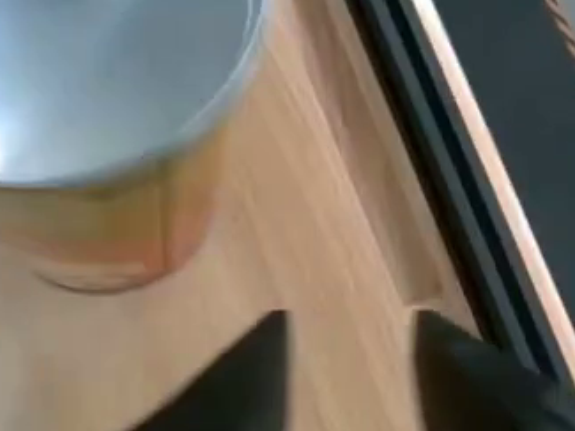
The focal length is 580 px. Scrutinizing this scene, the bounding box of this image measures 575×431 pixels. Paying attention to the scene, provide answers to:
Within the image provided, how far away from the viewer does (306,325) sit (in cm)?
18.3

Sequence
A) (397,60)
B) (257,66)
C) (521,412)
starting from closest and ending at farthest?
(521,412), (257,66), (397,60)

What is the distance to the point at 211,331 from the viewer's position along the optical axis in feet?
0.581

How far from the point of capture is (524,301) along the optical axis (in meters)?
0.221

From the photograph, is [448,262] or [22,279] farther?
[448,262]

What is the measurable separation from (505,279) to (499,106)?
1.120 meters

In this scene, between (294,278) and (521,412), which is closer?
(521,412)

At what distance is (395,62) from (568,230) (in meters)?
1.089

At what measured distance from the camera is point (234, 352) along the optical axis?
0.281ft

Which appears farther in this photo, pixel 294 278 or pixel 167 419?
pixel 294 278

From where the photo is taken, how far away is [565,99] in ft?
4.213

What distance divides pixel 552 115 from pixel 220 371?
1.351 m

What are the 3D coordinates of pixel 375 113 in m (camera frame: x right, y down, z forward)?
(0.037, -0.042, 0.243)

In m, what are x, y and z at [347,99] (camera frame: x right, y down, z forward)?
(0.024, -0.046, 0.231)

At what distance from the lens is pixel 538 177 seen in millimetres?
1212

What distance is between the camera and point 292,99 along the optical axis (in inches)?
8.08

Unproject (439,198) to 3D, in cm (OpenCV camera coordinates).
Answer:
(6.2, -0.7, 23.2)

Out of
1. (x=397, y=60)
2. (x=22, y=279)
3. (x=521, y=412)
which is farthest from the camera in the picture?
(x=397, y=60)

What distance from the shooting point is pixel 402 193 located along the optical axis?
0.230 m

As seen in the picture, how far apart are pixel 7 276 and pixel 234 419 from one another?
13.0 centimetres

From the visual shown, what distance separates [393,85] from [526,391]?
192mm

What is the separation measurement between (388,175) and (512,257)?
0.195 ft

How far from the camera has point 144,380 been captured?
0.169m
